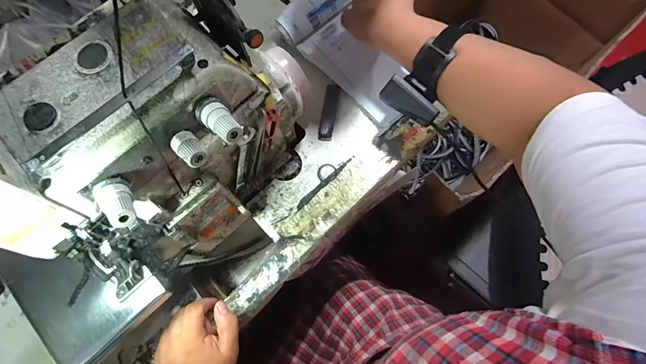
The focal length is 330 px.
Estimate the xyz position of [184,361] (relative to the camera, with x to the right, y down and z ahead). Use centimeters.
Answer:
(-14.1, 18.3, 33.3)

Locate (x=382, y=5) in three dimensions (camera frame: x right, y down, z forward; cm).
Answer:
(7.0, -20.9, 38.6)

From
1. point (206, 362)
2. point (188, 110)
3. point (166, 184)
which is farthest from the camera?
point (206, 362)

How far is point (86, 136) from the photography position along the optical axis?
0.804ft

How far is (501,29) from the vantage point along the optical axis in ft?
3.66

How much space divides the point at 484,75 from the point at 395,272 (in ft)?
2.73

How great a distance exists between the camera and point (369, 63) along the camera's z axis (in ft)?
1.54

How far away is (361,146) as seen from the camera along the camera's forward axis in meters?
0.45

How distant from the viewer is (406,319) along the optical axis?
54.7 cm

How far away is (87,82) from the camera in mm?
260

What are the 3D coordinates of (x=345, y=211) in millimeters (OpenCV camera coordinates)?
(29, 38, 426)

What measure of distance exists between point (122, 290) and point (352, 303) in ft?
1.25

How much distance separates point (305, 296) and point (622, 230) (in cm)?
56.3

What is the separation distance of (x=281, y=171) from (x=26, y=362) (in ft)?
1.24

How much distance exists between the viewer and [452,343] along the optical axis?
0.838 feet

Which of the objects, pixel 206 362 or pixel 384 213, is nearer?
pixel 206 362

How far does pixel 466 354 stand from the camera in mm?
240

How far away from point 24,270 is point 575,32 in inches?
50.93

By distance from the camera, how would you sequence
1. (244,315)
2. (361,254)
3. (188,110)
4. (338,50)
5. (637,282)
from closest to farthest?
(637,282), (188,110), (244,315), (338,50), (361,254)

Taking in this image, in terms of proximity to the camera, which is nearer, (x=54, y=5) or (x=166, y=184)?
(x=166, y=184)

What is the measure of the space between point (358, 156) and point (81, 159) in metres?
0.31

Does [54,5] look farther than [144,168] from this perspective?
Yes

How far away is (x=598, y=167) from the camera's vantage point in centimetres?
24.3
